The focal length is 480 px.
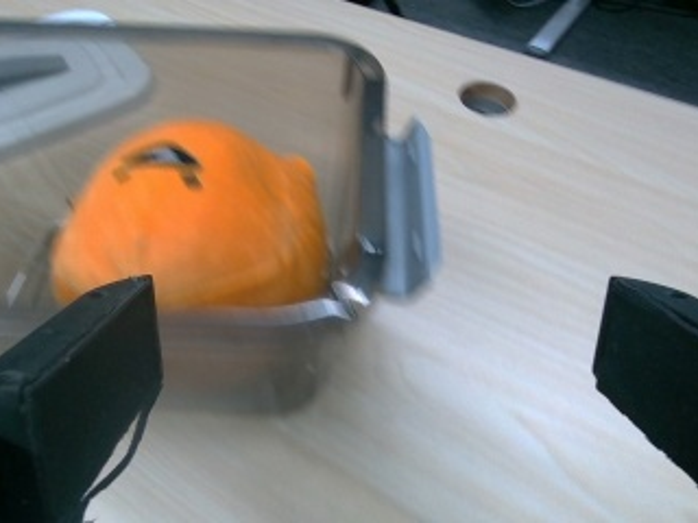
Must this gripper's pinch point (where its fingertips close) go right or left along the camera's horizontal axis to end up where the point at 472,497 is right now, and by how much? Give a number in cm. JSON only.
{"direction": "right", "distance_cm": 5.5}

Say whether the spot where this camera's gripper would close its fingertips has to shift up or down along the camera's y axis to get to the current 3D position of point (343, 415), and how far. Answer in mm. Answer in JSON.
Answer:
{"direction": "down", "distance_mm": 75}

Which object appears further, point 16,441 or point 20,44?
point 20,44

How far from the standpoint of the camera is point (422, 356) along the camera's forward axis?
274mm

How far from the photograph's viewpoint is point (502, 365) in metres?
0.27

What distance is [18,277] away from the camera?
0.955 ft

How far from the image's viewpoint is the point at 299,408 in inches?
9.97

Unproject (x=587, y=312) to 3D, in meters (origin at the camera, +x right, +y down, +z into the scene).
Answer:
(0.147, 0.032, 0.296)

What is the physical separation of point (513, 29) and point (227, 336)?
184.7 centimetres

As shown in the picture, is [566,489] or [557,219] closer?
[566,489]

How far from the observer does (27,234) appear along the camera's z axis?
1.021 ft

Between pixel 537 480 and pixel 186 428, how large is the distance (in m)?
0.18

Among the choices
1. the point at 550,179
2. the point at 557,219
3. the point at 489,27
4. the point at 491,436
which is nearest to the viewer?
the point at 491,436

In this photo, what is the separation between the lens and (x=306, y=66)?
229mm

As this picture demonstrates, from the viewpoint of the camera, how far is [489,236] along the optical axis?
32.7cm

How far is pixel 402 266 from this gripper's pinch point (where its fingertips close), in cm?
6.6

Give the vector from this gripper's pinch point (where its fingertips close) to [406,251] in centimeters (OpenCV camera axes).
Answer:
(1.6, -1.0, 6.7)

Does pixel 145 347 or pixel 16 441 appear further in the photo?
pixel 145 347

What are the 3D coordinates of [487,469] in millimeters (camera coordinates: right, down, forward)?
(70, 105, 240)

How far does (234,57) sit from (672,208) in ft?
1.06

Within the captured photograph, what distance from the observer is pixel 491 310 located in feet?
0.96

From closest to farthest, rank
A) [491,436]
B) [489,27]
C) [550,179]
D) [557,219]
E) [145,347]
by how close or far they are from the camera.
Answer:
[145,347] → [491,436] → [557,219] → [550,179] → [489,27]

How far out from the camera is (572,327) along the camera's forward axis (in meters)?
0.29

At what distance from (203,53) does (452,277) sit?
19.3 cm

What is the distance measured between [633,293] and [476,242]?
246mm

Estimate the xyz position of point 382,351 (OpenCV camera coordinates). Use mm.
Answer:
(19, 52, 275)

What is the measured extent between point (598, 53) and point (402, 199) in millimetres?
1794
